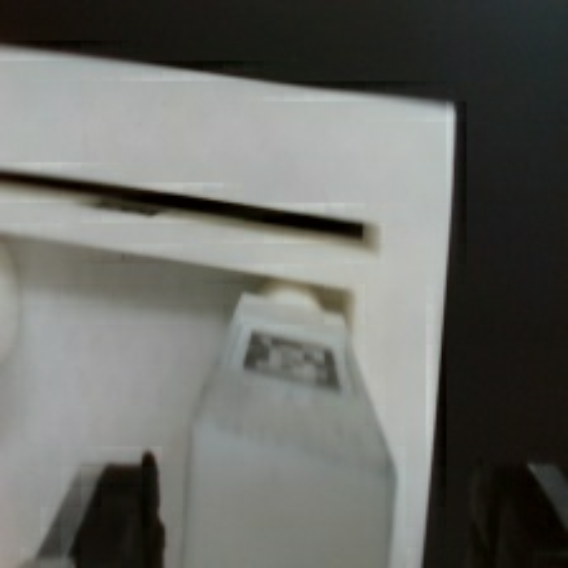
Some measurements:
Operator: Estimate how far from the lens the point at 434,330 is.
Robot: 11.9 cm
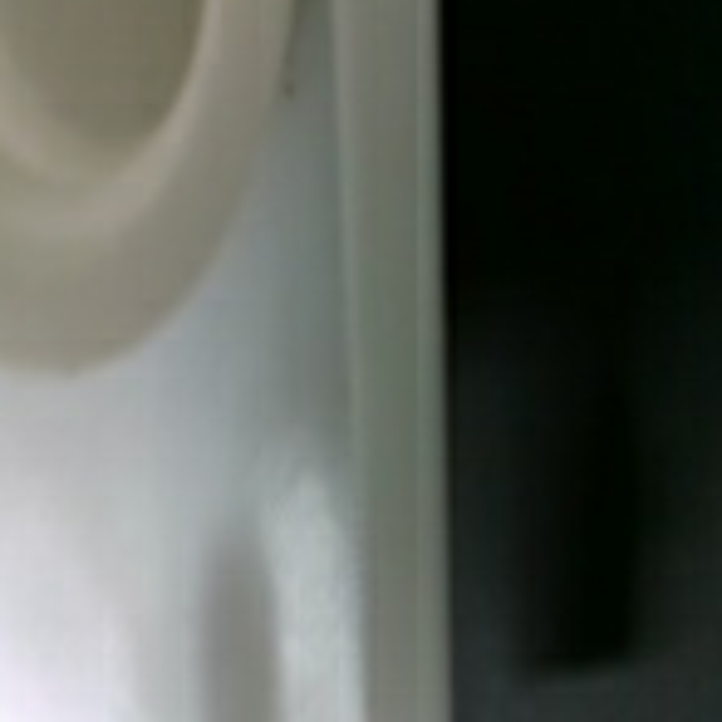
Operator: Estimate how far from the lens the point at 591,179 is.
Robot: 8.6 cm
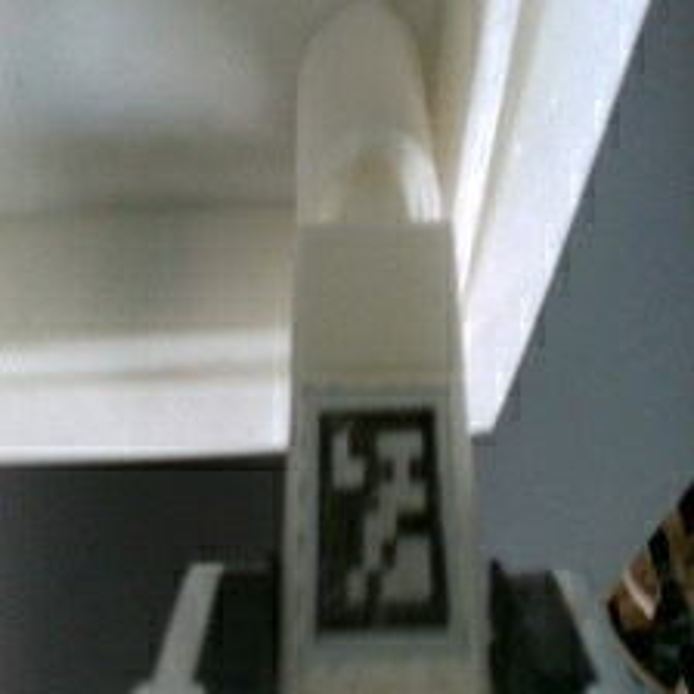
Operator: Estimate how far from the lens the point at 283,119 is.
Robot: 12.9 cm
